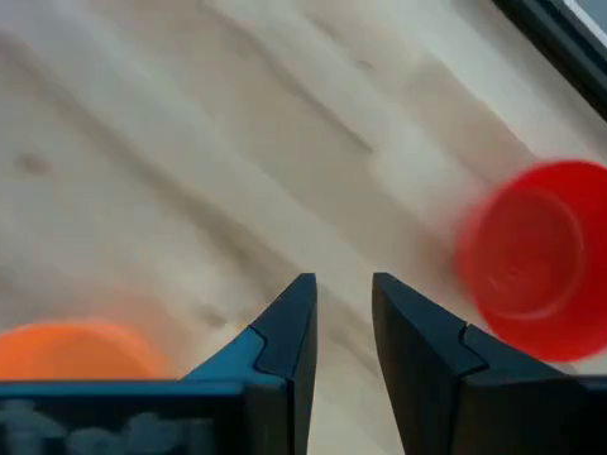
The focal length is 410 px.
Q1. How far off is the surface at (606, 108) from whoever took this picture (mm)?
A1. 272 millimetres

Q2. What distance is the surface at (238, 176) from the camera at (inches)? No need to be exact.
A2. 10 inches

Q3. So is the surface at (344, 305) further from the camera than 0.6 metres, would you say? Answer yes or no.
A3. no

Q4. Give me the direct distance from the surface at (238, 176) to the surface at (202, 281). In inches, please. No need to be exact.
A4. 3 inches

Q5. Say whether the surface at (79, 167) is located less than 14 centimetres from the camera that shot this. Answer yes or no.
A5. no

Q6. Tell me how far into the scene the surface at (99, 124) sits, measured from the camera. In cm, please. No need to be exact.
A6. 26 centimetres

